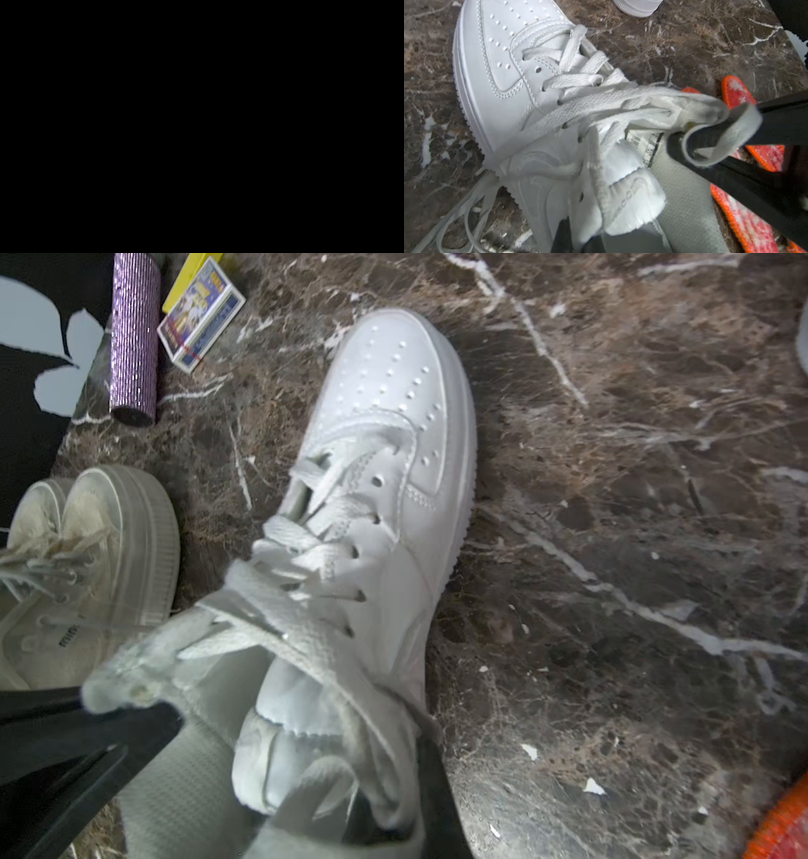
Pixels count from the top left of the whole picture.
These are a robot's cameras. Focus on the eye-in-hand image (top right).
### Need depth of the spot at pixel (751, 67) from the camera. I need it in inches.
17

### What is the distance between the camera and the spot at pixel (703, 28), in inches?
15

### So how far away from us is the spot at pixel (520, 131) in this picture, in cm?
13

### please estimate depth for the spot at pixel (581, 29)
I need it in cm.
16

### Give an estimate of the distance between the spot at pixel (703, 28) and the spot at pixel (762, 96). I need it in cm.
15

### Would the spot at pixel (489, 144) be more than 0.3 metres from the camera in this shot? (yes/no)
No.

